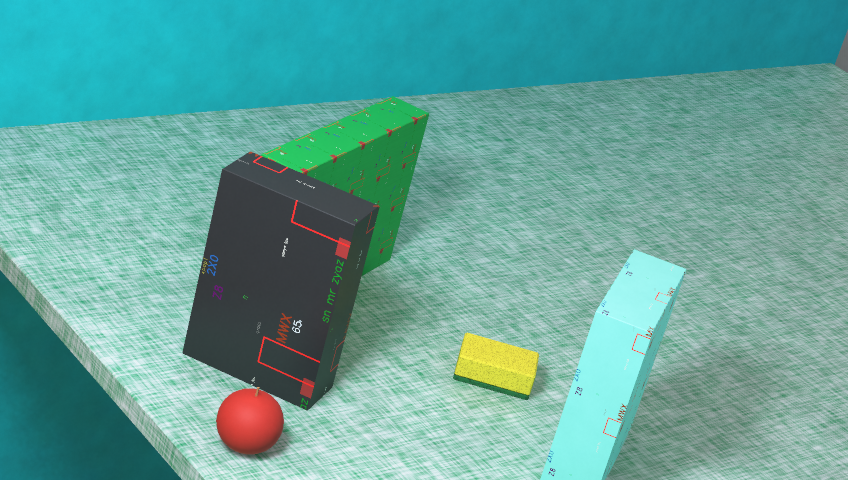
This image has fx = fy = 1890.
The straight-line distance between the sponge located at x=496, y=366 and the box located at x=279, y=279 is 0.3 meters.
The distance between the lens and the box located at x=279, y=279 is 2.0 meters.
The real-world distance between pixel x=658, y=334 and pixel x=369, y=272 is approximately 0.5 meters.
